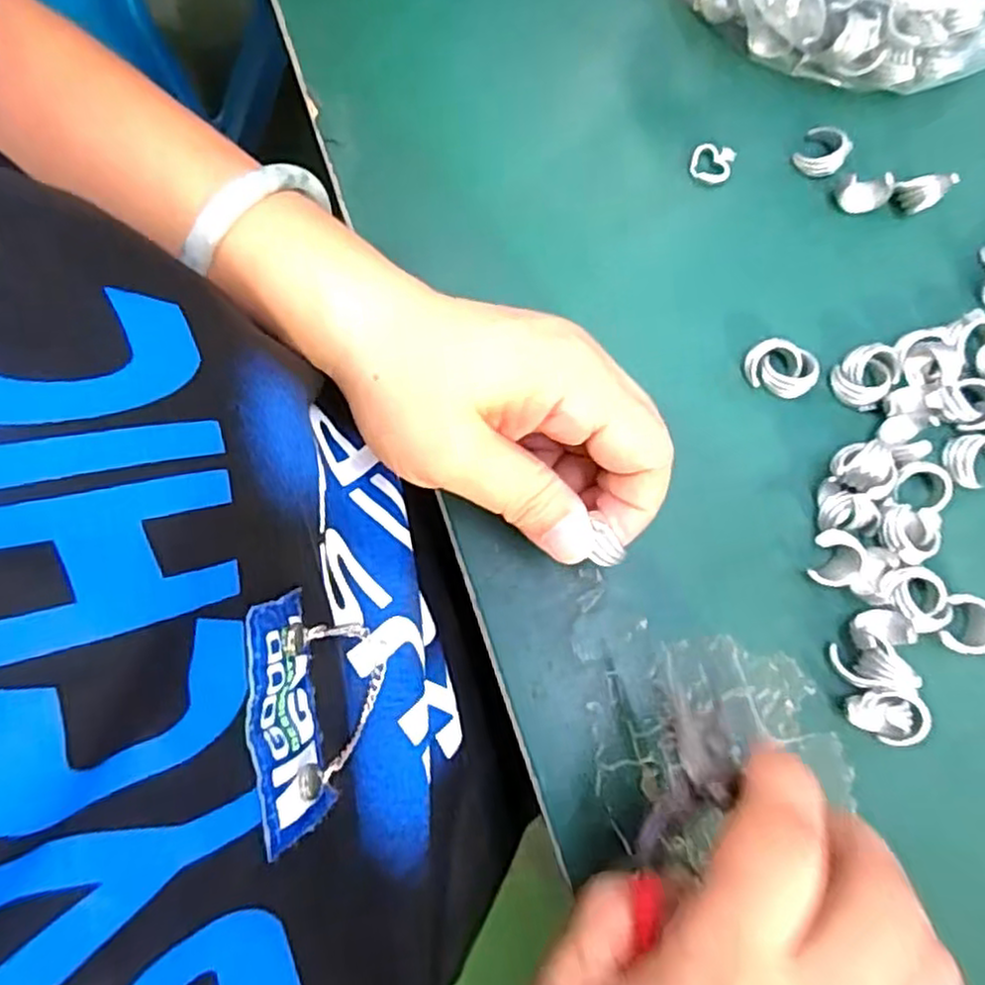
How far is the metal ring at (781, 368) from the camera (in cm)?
26.9
